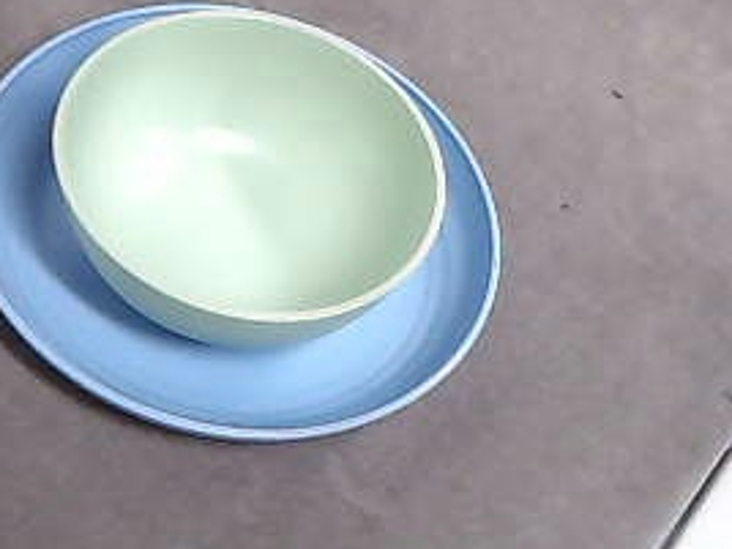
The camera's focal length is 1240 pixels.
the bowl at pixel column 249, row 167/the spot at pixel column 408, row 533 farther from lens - The bowl at pixel column 249, row 167
